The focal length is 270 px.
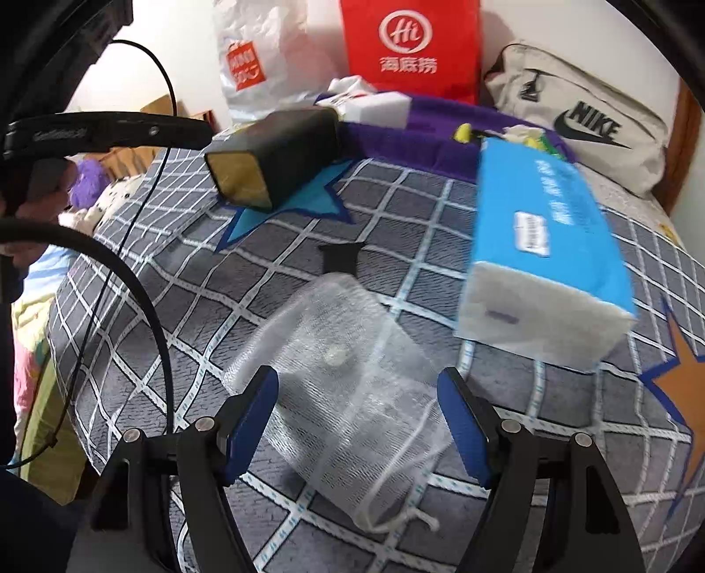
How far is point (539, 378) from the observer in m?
0.113

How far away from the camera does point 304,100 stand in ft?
1.273

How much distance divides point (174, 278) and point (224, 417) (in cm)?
15.8

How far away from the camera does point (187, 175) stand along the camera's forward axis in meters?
0.314

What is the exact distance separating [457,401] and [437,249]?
0.113 m

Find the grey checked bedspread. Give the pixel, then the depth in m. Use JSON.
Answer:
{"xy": [167, 318], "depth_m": 0.159}

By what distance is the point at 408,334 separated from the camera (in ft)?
0.446

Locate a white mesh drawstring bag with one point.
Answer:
[347, 388]

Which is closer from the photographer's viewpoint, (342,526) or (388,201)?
(342,526)

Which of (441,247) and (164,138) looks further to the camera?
(441,247)

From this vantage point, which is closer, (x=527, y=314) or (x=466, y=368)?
(x=527, y=314)

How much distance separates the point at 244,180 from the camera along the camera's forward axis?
202mm

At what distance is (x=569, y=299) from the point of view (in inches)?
3.27

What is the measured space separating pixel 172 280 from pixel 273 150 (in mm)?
132

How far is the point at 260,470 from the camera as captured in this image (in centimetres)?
10.3

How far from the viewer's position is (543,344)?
0.109 m

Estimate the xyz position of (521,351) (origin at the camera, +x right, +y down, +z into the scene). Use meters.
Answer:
(0.084, 0.027, 0.120)

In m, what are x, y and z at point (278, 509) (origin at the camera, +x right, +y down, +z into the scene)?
(-0.036, 0.094, 0.091)

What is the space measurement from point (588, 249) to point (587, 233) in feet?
0.042
